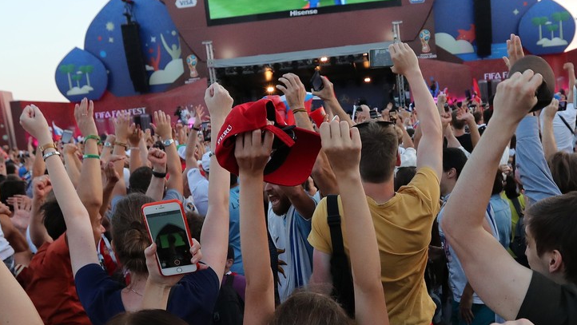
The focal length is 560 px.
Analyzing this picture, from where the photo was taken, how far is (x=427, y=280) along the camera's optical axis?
3485mm

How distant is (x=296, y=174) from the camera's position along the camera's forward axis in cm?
206

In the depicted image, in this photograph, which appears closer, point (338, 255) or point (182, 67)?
point (338, 255)

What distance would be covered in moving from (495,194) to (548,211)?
197 cm

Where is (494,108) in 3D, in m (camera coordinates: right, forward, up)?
(0.56, 1.46, 0.15)

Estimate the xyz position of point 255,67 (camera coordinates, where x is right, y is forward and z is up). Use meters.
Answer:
(-1.06, 20.97, 3.38)

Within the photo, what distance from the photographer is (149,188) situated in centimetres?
393

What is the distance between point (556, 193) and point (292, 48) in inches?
728

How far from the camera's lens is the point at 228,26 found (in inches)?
825

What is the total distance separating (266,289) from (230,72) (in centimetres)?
1991

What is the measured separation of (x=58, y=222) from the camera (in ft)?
10.9

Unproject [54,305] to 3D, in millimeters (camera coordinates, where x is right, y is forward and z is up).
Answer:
(-1059, 2869, -673)

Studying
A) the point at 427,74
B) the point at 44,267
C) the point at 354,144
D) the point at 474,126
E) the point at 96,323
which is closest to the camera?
the point at 354,144

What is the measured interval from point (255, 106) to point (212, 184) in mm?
598

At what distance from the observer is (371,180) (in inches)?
102

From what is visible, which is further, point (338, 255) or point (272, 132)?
point (338, 255)

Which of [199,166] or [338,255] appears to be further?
[199,166]

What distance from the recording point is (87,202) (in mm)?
3076

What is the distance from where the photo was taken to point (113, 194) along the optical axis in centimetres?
460

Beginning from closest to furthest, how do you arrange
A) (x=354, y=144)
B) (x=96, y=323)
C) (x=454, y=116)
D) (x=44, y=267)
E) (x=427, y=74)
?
(x=354, y=144) < (x=96, y=323) < (x=44, y=267) < (x=454, y=116) < (x=427, y=74)

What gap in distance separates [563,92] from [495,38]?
5134 mm

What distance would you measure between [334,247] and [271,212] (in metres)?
0.93

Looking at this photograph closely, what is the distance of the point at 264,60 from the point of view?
20.3m
